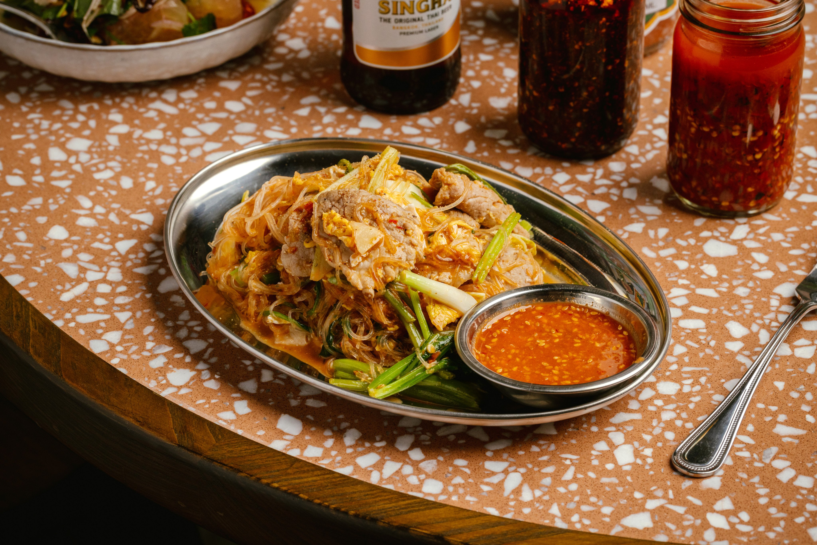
measured distance the orange dipping sauce located at (554, 345) to the point at (258, 391):
0.136 meters.
shallower of the orange dipping sauce and the oval stainless steel platter:
The orange dipping sauce.
range to the glass noodle stir-fry located at (372, 272):
0.534 meters.
sensor-to-point at (307, 317) distance:
0.568 meters.
Distance (the glass noodle stir-fry located at (372, 272), the oval stainless steel platter located at (528, 199)):
0.127 meters.
the small metal dipping bowl located at (562, 295) distance from viewpoint:
0.550 meters.
depth of the point at (356, 373):
0.539 meters.
